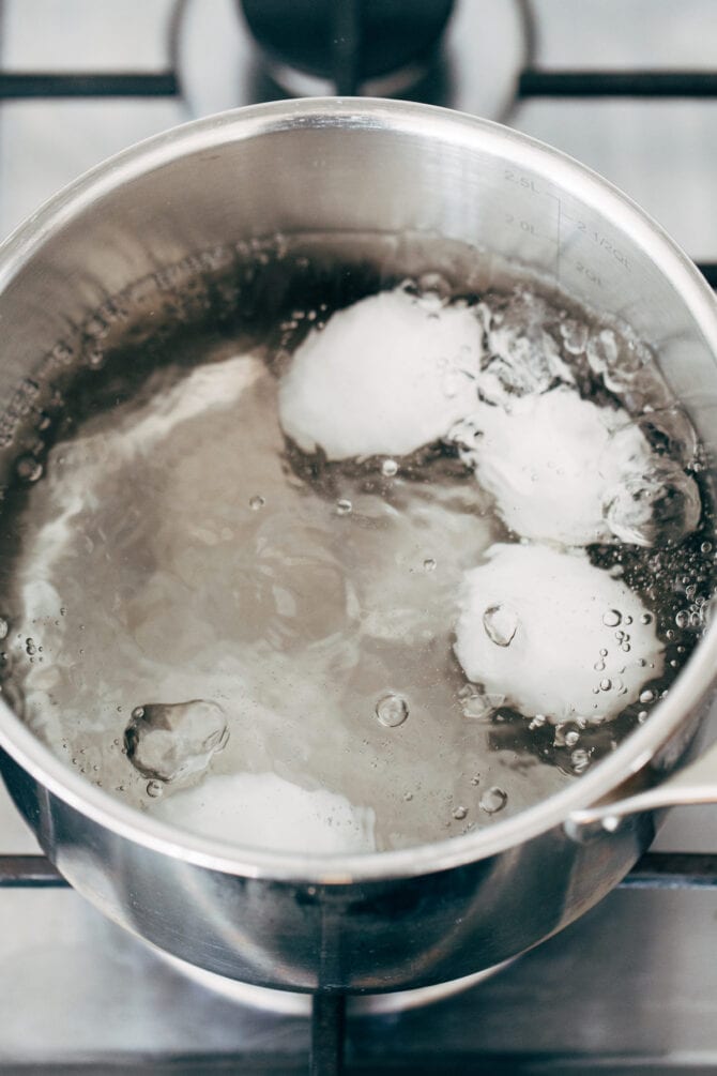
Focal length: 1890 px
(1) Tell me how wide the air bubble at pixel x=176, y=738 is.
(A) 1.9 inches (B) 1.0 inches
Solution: (B)
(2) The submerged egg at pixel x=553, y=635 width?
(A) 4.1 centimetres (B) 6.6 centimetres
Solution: (A)
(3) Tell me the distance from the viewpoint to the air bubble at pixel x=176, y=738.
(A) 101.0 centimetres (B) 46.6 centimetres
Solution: (B)
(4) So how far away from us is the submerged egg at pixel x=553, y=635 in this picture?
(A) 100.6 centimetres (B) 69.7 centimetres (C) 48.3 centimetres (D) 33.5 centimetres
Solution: (C)
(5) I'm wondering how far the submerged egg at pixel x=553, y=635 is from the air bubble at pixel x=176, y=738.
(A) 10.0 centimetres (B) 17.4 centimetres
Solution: (A)
